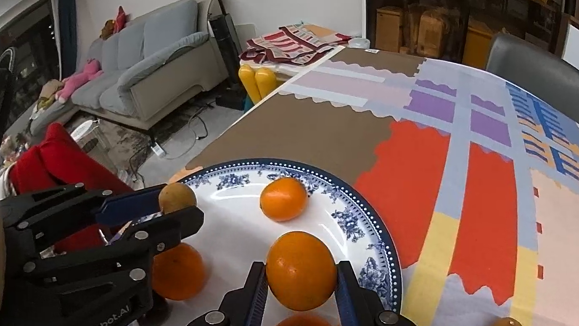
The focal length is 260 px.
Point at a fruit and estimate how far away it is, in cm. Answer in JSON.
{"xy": [300, 263], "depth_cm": 10.2}
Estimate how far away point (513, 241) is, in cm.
16.3
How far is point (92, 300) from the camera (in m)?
0.074
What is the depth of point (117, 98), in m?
1.385
